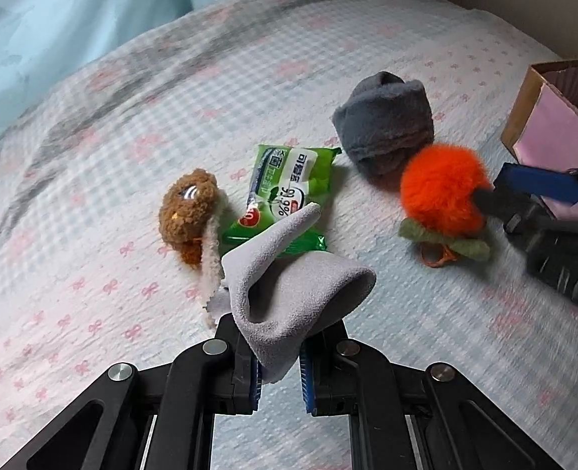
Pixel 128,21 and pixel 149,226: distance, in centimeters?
Somewhere around 65.4 cm.
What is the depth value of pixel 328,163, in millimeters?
250 mm.
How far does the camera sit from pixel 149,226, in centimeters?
Roughly 25.3 cm from the viewpoint.
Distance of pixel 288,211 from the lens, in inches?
Estimated at 8.4 in.
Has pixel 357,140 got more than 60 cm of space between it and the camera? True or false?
false
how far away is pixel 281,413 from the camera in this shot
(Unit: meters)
0.178 m, roughly.
